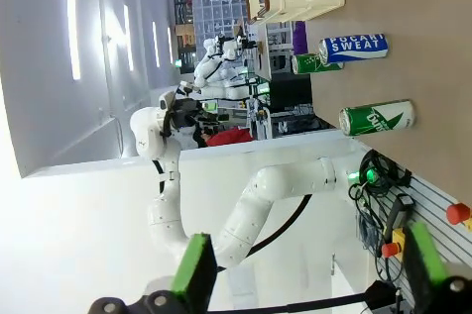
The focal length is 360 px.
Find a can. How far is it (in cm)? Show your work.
Position in the image: (395, 115)
Opposite edges: (375, 104), (379, 131)
Span in the image = √((379 − 375)² + (131 − 104)²) = 27 px
Physical span ≈ 4.9 cm
Depth = focal length × physical span / span in the image = 360 × 4.9 / 27 = 65.3 cm
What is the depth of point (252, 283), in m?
2.228
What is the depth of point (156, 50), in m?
5.727
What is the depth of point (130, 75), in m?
4.520
